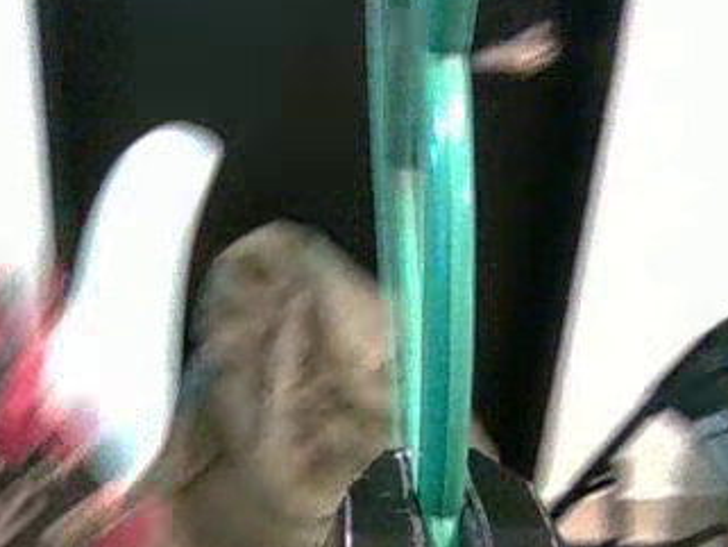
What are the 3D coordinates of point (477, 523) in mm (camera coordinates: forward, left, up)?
(83, -10, -23)

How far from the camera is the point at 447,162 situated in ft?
0.27

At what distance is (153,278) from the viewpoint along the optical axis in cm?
91.6

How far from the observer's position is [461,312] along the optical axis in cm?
8.3

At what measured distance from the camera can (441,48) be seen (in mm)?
83

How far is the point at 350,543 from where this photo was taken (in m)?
0.08

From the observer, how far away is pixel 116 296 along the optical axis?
95.3 cm

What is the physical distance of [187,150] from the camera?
0.95 m

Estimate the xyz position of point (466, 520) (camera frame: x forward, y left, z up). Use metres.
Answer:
(0.084, -0.009, -0.023)

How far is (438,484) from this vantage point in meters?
0.08

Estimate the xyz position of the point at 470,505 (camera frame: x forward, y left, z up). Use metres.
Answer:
(0.086, -0.010, -0.022)

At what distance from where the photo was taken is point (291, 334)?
3.656ft
